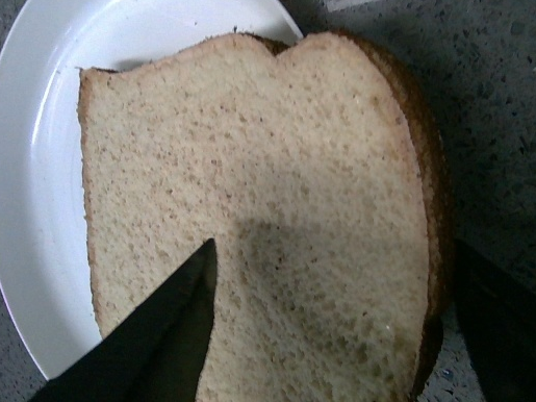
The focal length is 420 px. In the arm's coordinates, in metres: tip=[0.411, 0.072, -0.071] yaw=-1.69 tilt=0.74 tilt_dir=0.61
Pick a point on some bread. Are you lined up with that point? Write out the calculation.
Bread: pixel (298, 154)
Where the gripper would land if lowered vertically: (323, 250)
Error right in the picture ≈ -0.004 m
Error up in the picture ≈ 0.023 m
Picture right, in the arm's axes = (cos(yaw), sin(yaw)) = (cos(-1.69), sin(-1.69)) = (-0.119, -0.993)
Picture up, in the arm's axes = (-sin(yaw), cos(yaw)) = (0.993, -0.119)
Move = error right × picture right + error up × picture up = -0.004 × (-0.119, -0.993) + 0.023 × (0.993, -0.119) = (0.023, 0.001) m
Goal = tip + move = (0.411, 0.072) + (0.023, 0.001) = (0.434, 0.073) m
Distance to move = √(0.023² + 0.001²) = 0.023 m
Lined up (within 0.02 m)? 0.023 ≥ 0.02, so no
